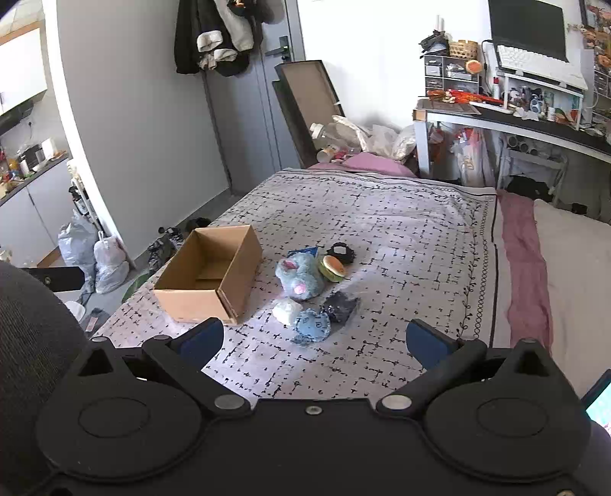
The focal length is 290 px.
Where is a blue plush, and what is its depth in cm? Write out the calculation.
Location: (298, 272)
Edges: (282, 284), (318, 269)
Size in pixels = √((318 - 282)² + (284 - 269)²) = 39 px
Physical size ≈ 7.0 cm
Distance from the camera = focal length · physical size / size in pixels = 290 · 7.0 / 39 = 52.1 cm
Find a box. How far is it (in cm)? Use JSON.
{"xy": [206, 279], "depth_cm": 61.9}
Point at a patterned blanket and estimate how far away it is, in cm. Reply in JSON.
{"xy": [423, 240], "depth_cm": 60.8}
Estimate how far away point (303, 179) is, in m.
0.946
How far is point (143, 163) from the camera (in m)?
1.388
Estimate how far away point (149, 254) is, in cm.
151.9
